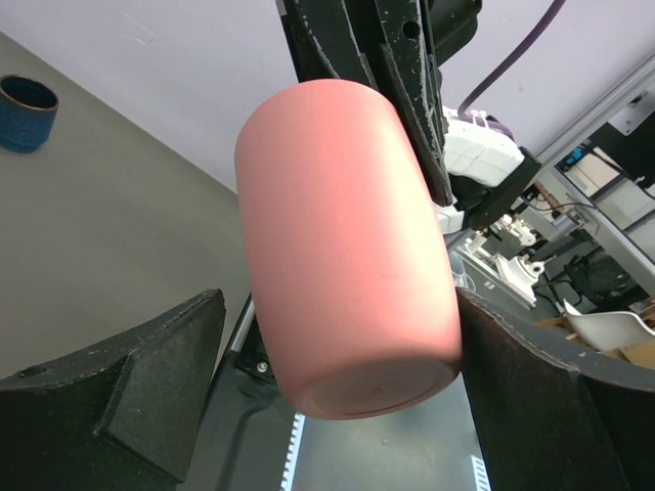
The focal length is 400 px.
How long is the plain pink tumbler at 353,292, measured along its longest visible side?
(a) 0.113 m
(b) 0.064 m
a
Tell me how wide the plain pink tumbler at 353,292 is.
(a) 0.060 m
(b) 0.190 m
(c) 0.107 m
a
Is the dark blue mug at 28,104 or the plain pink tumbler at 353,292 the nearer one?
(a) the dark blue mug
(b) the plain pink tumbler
b
